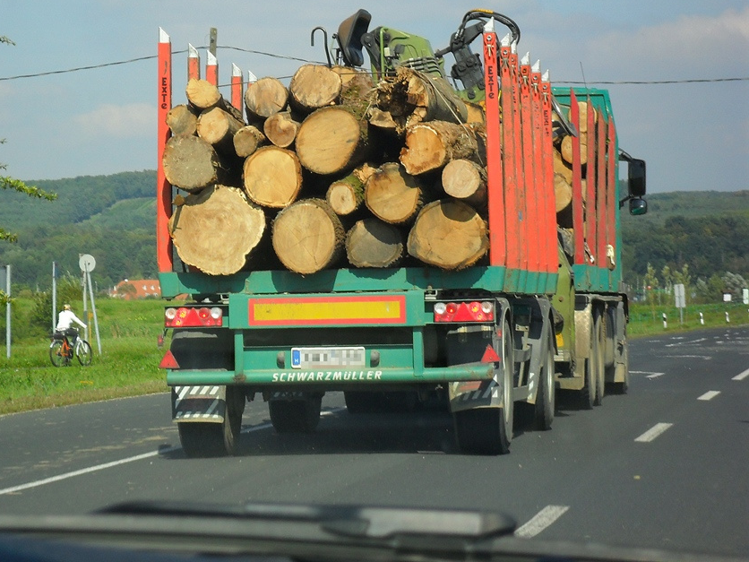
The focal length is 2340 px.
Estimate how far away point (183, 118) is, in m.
19.953
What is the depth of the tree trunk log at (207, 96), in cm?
1990.6
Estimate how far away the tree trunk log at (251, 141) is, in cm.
1978.1
